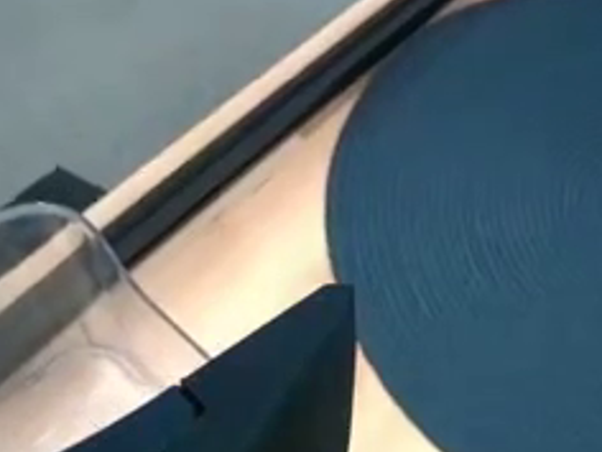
From the lens, pixel (368, 271) is about 44.2 cm away.
From the lens, pixel (123, 14) is about 172.0 cm away.
From the viewpoint of this photo, pixel (567, 254) is 44.5 cm away.
The estimated depth of pixel (325, 305) from the camera is 9.8 cm.
In the real scene, pixel (123, 14) and pixel (368, 271) are separated by 141.0 cm, point to point.
